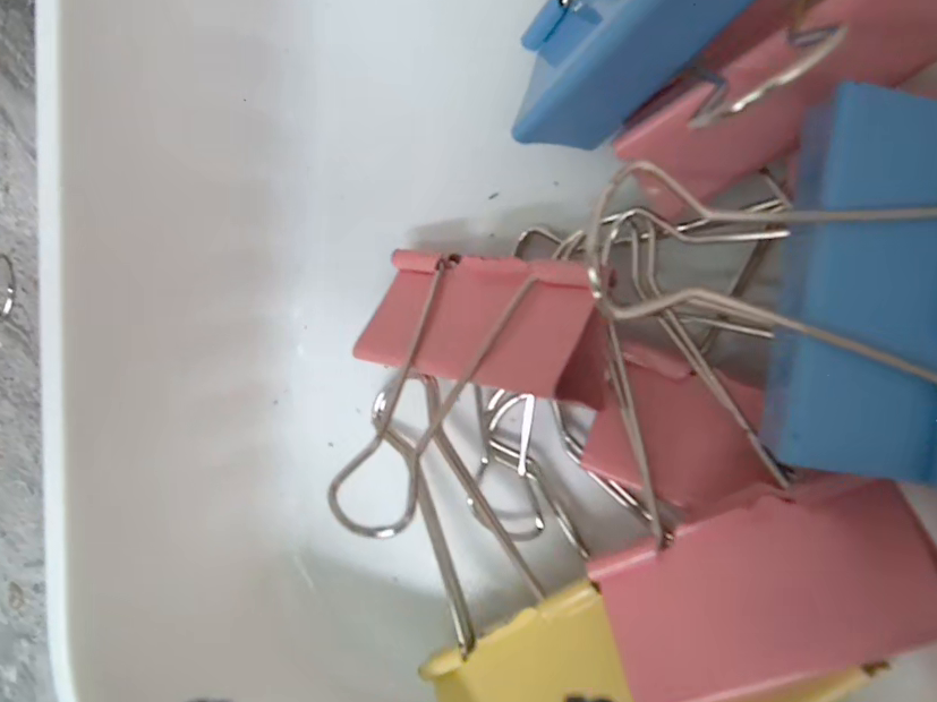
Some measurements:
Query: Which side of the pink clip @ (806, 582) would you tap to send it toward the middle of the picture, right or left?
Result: Right
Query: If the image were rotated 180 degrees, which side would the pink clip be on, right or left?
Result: Left
